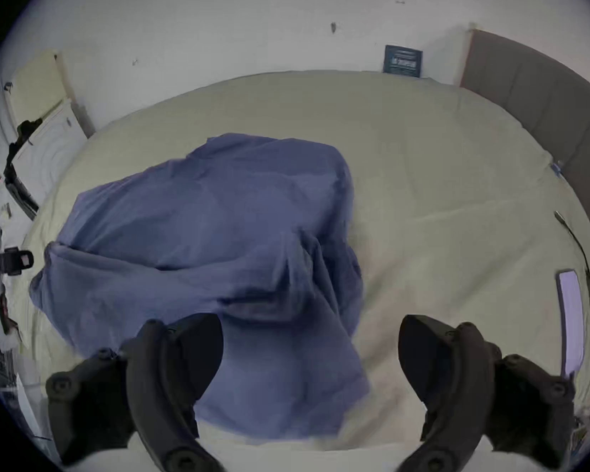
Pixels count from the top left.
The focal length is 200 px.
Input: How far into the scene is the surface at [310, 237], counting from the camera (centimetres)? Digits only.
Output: 18.6
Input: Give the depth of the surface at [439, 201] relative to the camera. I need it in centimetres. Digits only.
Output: 19.9
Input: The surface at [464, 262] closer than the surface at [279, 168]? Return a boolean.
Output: True
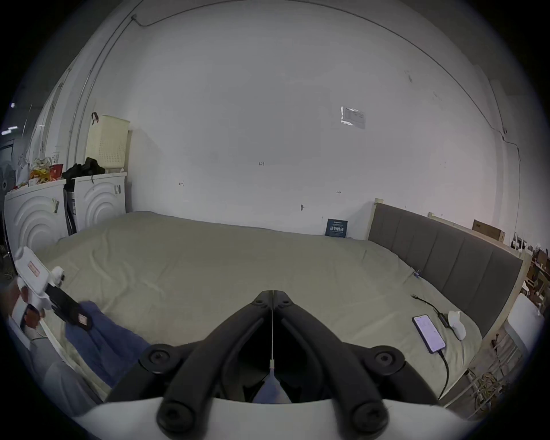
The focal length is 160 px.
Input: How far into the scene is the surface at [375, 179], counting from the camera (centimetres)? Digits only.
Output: 114.4
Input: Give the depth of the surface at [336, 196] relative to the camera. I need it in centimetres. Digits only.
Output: 118.2
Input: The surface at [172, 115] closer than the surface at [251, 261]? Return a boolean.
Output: False
